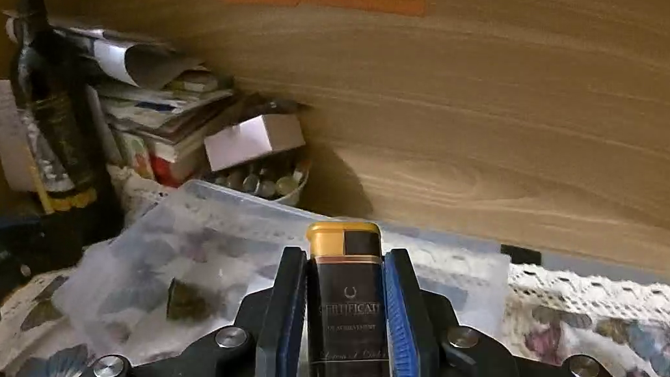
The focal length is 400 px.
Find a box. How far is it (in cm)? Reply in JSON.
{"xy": [260, 136], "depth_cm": 34.7}
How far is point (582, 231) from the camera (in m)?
0.35
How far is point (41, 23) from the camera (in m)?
0.26
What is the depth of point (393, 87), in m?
0.36
